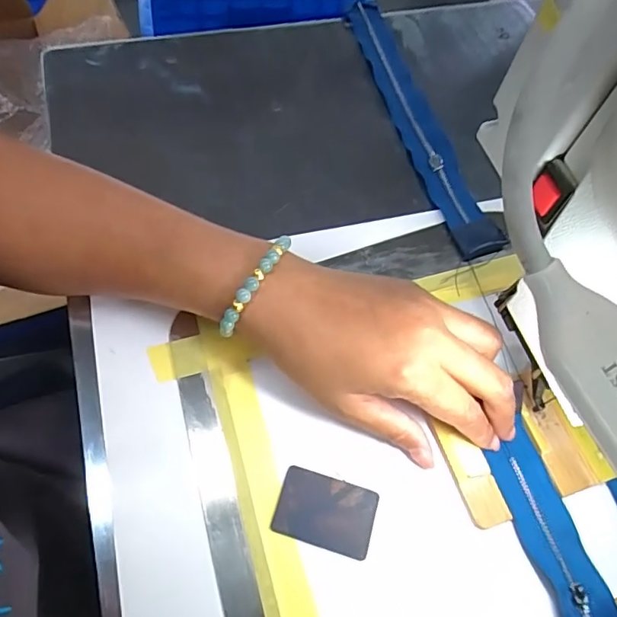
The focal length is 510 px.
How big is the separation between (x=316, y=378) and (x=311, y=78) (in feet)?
0.962

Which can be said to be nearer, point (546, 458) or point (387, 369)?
point (387, 369)

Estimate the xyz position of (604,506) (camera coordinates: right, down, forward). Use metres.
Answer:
(0.165, 0.110, 0.285)

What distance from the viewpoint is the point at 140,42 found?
44.8cm

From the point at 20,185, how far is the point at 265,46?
27.0 cm

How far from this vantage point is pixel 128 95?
0.407 meters

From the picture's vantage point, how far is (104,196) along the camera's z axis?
0.290m

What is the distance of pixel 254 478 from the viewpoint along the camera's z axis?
0.907 ft

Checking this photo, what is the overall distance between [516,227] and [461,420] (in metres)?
0.136

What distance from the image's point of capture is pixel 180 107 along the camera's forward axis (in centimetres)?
40.7

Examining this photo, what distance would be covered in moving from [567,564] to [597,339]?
17.6 cm

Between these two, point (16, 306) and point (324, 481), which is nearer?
point (324, 481)

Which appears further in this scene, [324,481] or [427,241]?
[427,241]

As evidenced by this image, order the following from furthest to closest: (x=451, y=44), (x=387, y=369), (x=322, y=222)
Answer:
(x=451, y=44)
(x=322, y=222)
(x=387, y=369)

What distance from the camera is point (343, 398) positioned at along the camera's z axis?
0.265 meters

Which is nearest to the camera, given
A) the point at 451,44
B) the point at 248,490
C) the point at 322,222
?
the point at 248,490

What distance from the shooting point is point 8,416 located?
1.338ft

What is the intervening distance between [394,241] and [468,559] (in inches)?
7.98

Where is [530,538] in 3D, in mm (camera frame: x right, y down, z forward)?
(119, 123, 273)

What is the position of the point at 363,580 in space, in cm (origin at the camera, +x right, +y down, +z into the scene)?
(2.9, 14.3, 26.8)

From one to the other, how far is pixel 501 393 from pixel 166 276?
0.184 metres

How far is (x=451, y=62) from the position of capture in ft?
1.476

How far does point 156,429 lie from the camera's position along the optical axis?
284 millimetres
